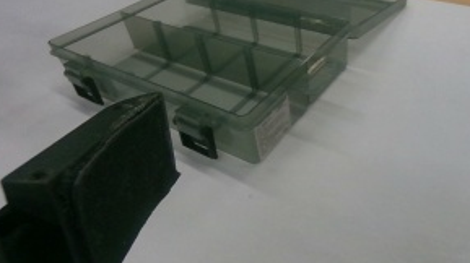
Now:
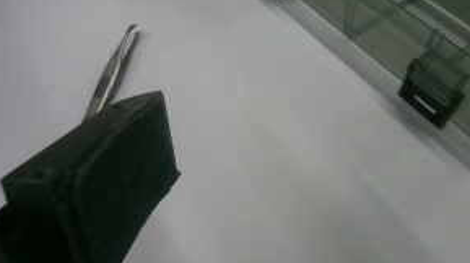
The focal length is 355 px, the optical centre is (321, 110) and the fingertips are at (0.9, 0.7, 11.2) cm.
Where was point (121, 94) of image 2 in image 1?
out of view
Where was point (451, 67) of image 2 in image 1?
[193, 112]
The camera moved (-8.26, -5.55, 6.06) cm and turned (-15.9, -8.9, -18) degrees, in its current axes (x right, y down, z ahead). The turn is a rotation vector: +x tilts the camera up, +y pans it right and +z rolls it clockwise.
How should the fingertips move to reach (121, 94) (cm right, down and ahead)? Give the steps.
Match in image 1: out of view, so can't triangulate
Depth ≈ 16.8 cm
Right of the camera = (x - centre x) * depth / focal length = (121 - 321) * 16.8 / 355 = -9.5 cm
Down from the camera = (y - centre y) * depth / focal length = (94 - 110) * 16.8 / 355 = -0.8 cm
Offset = (right, down, depth) - fingertips = (-9.5, -0.8, 16.8) - (0.9, 0.7, 11.2) = (-10.4, -1.5, 5.6) cm
Between the fingers? no
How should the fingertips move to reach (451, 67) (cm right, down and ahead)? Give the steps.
Match in image 1: (193, 112)
Lens distortion: small
Without the rotation = (193, 112) rotated by (15.9, 8.9, 18) degrees = (268, -18)
Parallax in x = 268 - 451 = -183 px
Pixels from centre = 268 - 321 = -53 px
Depth = (focal length * move right - pixels from centre * move ahead) / parallax = (355 * (-8.26) - (-53) * 6.06) / (-183) = (-2932.3 - (-321.18)) / (-183) = -2611.12 / (-183) = 14.3 cm
Right of the camera = (x - centre x) * depth / focal length = (451 - 321) * 14.3 / 355 = 5.2 cm
Down from the camera = (y - centre y) * depth / focal length = (67 - 110) * 14.3 / 355 = -1.7 cm
Offset = (right, down, depth) - fingertips = (5.2, -1.7, 14.3) - (0.9, 0.7, 11.2) = (4.3, -2.4, 3.1) cm
Between the fingers? no
